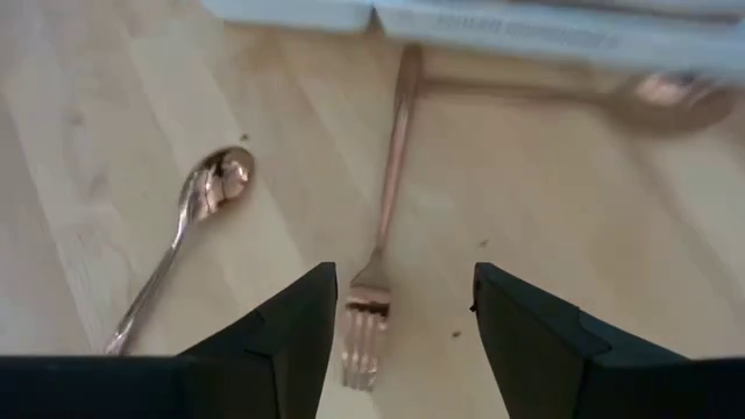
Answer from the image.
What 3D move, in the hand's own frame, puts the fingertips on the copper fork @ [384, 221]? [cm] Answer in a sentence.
Move 0.5 cm to the left, 2.3 cm down and 10.5 cm forward.
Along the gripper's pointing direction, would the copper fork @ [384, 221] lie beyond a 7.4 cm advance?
yes
